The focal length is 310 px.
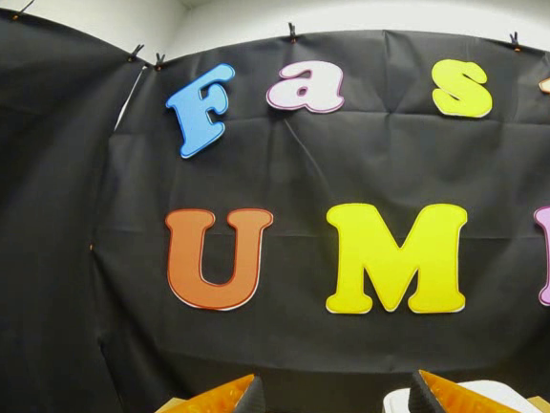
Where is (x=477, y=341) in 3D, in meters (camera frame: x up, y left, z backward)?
(-0.363, -0.478, -0.535)

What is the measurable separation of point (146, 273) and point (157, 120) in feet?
1.858

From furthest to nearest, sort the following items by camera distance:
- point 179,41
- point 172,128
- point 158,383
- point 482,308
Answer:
point 179,41 → point 172,128 → point 158,383 → point 482,308

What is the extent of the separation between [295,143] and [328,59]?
1.260ft

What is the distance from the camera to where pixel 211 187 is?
0.845 metres

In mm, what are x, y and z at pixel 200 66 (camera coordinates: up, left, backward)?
(601, 309, -1017)

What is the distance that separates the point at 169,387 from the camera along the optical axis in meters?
0.708

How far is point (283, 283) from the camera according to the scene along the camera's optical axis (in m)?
0.716

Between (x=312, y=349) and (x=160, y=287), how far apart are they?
0.450 m

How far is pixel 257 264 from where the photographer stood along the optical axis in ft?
2.455

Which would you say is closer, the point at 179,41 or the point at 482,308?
the point at 482,308

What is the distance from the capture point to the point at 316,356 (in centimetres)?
64.3

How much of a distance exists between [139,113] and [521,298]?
1328 mm

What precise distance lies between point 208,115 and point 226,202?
347 millimetres

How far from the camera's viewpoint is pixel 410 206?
681 mm

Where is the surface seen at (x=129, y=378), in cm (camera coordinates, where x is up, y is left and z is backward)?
(-54.6, 48.1, -70.5)

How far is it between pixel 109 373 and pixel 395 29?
1.604m

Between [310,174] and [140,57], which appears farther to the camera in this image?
[140,57]

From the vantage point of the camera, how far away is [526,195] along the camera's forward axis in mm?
592

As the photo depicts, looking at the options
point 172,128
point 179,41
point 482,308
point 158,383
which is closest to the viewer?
point 482,308

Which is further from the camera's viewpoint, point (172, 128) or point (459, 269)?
point (172, 128)

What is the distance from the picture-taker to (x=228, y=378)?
677mm

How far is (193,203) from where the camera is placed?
2.768 feet
